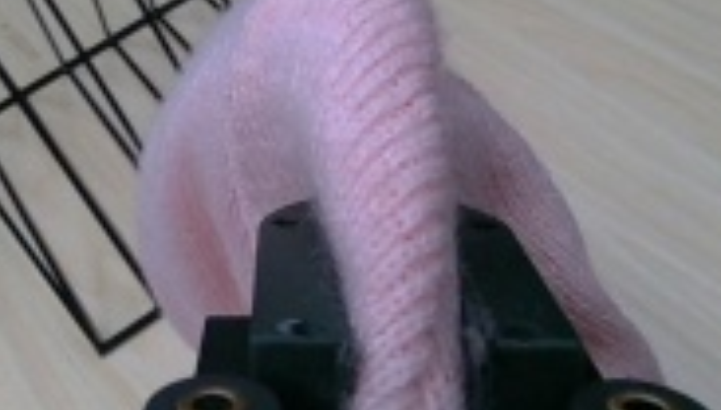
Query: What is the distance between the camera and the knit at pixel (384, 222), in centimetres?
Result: That's 8 cm.
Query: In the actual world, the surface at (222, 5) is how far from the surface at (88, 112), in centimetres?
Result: Roughly 10 cm in a straight line.
